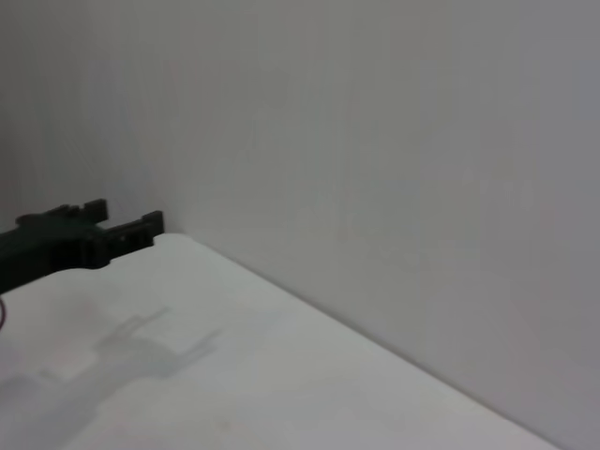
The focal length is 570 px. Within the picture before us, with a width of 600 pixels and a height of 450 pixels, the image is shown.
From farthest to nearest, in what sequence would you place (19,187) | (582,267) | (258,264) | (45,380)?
1. (19,187)
2. (258,264)
3. (45,380)
4. (582,267)

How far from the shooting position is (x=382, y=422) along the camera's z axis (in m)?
0.45

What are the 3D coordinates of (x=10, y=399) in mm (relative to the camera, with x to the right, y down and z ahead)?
(-235, 138, 455)

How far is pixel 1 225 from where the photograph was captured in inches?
46.09

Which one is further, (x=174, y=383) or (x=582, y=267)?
(x=174, y=383)

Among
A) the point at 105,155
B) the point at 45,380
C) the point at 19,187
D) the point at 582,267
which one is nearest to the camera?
the point at 582,267

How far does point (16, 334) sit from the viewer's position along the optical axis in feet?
1.76

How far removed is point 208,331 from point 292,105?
23.1 centimetres

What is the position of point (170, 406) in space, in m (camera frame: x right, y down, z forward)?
(-0.108, 0.143, 0.455)

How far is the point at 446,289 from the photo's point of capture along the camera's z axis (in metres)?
0.45

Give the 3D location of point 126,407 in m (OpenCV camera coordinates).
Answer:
(-0.142, 0.143, 0.452)

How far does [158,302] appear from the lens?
1.957 ft

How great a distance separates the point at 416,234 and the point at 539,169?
119 mm

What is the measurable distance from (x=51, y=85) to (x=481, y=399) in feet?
2.49

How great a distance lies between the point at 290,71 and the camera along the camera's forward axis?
20.29 inches

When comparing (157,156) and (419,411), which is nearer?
(419,411)

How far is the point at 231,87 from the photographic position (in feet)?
1.91

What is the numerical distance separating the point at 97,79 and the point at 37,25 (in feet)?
0.55

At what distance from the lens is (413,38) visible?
1.366 ft

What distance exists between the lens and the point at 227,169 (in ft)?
2.07

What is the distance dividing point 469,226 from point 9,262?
0.32 metres

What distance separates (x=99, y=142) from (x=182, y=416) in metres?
0.50

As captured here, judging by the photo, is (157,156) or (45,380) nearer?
(45,380)
